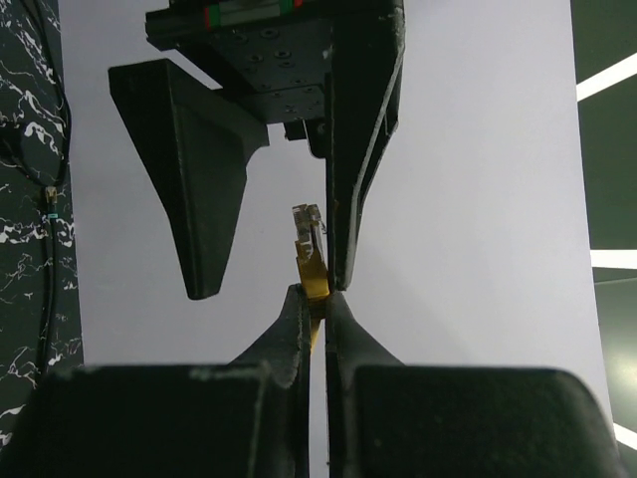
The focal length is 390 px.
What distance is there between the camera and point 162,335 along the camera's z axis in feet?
2.03

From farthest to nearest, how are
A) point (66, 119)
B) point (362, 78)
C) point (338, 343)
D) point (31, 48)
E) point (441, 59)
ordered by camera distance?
1. point (441, 59)
2. point (66, 119)
3. point (31, 48)
4. point (362, 78)
5. point (338, 343)

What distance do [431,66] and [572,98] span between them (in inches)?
10.88

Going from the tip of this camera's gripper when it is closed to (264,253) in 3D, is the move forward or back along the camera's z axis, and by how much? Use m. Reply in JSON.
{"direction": "forward", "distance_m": 0.493}

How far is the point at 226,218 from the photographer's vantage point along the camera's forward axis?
0.15 metres

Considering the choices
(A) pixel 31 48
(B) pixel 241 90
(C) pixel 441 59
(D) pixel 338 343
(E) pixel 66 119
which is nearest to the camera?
(D) pixel 338 343

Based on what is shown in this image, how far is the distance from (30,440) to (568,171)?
2.754 feet

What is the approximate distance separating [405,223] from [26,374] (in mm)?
568

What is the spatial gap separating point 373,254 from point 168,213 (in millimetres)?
551

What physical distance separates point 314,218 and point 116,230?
591 mm

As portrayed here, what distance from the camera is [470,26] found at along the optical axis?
0.69 meters

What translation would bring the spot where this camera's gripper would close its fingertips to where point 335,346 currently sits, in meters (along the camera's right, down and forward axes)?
(0.005, 0.004, -0.061)

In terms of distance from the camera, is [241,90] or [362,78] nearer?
[362,78]

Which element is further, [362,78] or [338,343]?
[362,78]

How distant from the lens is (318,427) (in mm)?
111

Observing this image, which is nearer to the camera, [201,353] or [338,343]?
[338,343]

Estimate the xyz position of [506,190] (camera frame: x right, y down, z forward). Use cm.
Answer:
(32.7, -9.4, 69.1)

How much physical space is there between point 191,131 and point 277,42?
0.04m

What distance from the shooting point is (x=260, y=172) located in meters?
0.65

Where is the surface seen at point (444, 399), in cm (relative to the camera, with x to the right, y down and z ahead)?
(1.0, 1.3, 3.2)

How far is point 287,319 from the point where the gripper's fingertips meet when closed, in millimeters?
43

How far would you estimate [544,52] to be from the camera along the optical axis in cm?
71.0

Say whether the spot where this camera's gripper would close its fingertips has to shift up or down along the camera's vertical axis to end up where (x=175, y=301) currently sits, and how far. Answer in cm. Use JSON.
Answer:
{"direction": "down", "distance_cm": 7.4}

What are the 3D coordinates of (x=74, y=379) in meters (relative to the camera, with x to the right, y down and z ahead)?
(-0.021, 0.012, 0.033)

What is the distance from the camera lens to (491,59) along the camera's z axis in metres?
0.70

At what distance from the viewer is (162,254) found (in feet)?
2.06

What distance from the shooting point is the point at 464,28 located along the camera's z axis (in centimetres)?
69.3
